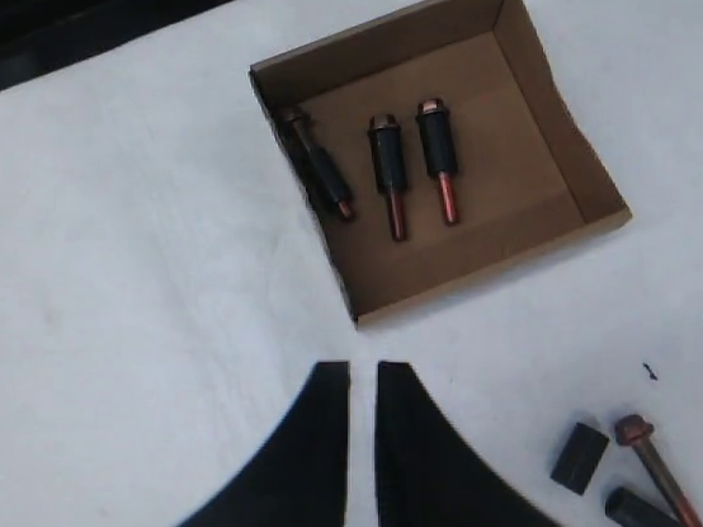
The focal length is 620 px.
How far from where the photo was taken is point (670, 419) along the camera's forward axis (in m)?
0.34

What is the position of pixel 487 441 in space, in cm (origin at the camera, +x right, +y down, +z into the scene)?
(7.4, 9.6, 34.2)

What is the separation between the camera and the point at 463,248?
1.168 feet

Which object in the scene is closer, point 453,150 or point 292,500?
point 292,500

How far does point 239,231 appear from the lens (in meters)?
0.36

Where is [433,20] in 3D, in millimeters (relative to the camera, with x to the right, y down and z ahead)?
(45, -134, 341)

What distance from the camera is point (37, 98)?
37.1 cm

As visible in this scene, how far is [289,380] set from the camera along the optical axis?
1.134 feet

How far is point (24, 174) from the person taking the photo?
14.31 inches

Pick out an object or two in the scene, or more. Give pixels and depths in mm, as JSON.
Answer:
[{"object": "loose sleeves", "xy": [579, 457], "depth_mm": 315}, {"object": "box", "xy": [485, 274], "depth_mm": 317}]

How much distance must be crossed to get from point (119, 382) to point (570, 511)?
0.25 m

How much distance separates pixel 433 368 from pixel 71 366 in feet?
0.65

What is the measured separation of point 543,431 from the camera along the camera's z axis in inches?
13.51

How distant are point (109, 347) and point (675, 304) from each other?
31.5 cm

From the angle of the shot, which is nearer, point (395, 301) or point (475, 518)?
point (475, 518)

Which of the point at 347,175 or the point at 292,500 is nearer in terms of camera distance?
the point at 292,500

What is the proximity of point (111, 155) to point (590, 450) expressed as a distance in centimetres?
30.6

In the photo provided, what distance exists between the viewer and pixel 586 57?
0.38 metres
